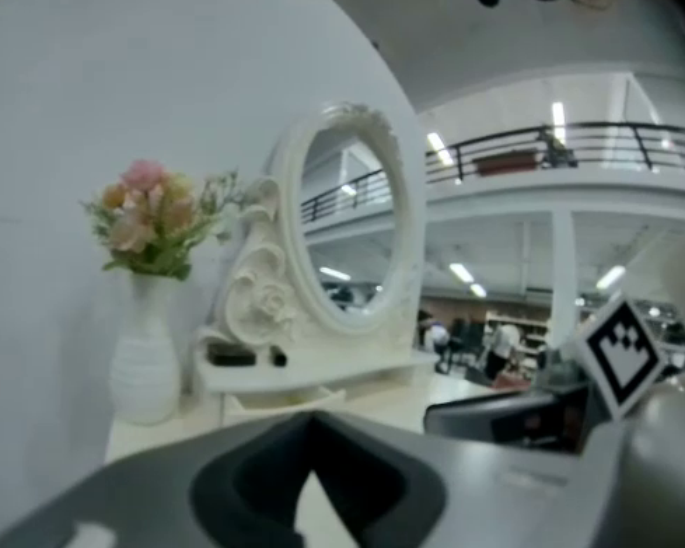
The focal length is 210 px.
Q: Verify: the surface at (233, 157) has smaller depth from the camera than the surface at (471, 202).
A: yes
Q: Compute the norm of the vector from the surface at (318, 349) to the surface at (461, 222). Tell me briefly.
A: Estimated: 112 inches.
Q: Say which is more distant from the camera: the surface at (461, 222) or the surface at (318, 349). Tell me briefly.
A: Probably the surface at (461, 222).
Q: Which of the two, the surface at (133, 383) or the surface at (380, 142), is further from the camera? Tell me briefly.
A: I'd go with the surface at (380, 142).
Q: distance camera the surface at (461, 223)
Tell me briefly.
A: The camera is 105 inches from the surface at (461, 223).
